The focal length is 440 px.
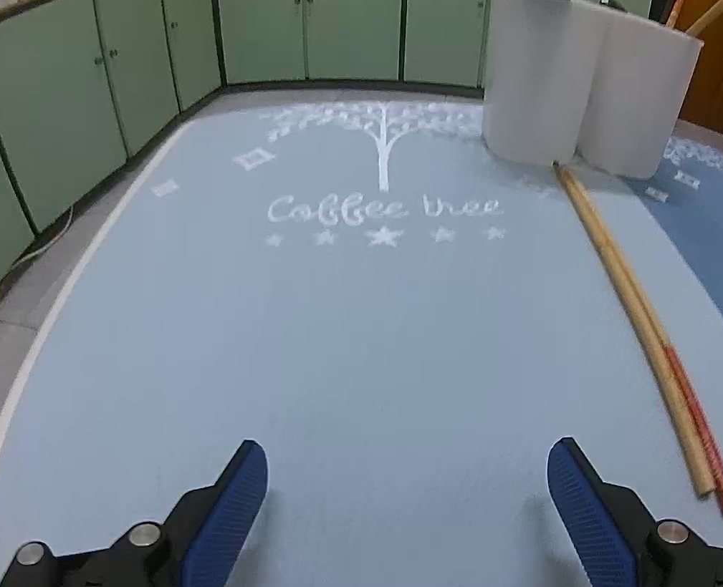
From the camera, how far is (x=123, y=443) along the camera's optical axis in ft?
0.459

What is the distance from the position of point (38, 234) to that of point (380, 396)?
1.449m

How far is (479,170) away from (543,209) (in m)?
0.055

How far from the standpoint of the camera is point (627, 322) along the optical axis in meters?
0.174

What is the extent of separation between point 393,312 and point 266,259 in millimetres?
71

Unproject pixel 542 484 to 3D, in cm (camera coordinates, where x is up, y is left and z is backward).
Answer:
(-6.2, -5.8, -12.4)

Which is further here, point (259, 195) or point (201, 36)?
point (201, 36)

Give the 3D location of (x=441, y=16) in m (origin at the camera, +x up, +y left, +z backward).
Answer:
(1.262, -0.322, -1.675)

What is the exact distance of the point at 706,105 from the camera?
77.04 inches

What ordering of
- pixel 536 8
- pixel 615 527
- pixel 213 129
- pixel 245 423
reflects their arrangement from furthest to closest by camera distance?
pixel 213 129 > pixel 536 8 > pixel 245 423 > pixel 615 527

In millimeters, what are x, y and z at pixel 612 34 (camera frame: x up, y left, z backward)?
(170, -153, -211)

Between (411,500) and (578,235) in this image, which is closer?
(411,500)

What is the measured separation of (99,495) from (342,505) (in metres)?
0.089

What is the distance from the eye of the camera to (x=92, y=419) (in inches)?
5.79

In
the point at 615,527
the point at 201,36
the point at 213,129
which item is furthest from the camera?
the point at 201,36

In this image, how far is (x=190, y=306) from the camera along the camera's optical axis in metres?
0.190

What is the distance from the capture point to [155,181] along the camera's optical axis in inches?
11.19

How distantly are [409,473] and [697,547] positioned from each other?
9.2 cm

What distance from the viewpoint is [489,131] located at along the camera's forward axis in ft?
0.958

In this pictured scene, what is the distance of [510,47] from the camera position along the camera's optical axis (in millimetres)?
236

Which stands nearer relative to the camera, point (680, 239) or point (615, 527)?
point (615, 527)

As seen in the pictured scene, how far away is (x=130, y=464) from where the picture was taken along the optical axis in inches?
5.26

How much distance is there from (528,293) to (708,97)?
298.2 centimetres
